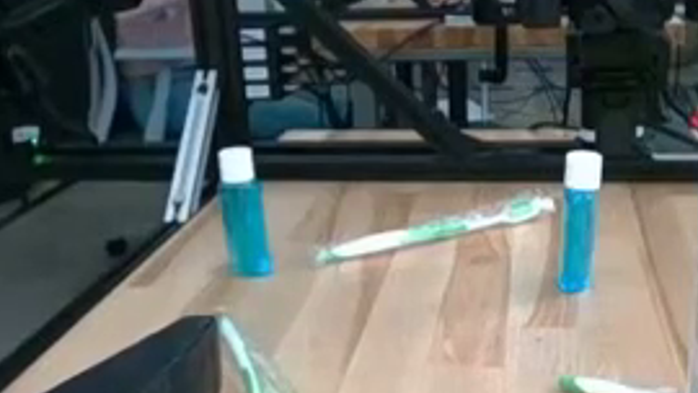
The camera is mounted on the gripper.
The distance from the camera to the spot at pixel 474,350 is 483 millimetres.
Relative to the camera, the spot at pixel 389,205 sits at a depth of 735 millimetres.
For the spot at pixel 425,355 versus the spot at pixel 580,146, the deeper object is the spot at pixel 580,146.
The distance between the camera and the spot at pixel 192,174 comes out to 762 millimetres.
